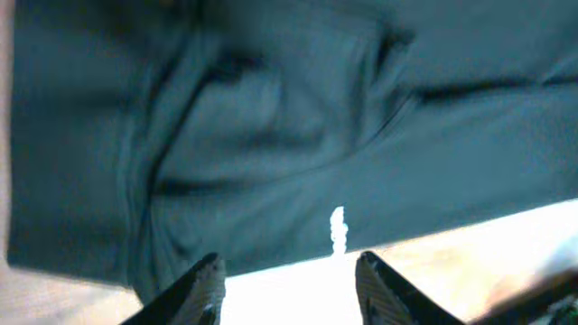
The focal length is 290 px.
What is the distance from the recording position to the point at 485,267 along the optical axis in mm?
341

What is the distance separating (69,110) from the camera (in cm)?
16.5

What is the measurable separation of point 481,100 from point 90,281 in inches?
13.61

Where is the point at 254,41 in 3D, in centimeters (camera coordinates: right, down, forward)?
(-2.4, -7.8, 18.7)

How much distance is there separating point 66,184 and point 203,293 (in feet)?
0.495

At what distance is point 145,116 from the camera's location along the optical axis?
17.8 centimetres

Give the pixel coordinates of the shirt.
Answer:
(272, 135)

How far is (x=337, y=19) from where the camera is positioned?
201 mm

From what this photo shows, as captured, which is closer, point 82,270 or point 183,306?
point 183,306

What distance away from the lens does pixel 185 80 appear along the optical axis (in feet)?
0.591

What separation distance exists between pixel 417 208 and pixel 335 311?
126 millimetres

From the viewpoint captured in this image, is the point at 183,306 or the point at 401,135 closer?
the point at 183,306

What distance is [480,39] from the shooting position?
0.808 feet

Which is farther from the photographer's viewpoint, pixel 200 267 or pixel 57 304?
pixel 57 304

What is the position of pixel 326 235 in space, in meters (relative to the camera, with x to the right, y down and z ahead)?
(0.030, 0.062, 0.250)

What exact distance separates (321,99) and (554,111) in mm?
270

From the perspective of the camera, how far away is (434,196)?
28.1 centimetres

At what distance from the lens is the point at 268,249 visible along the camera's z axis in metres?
0.234
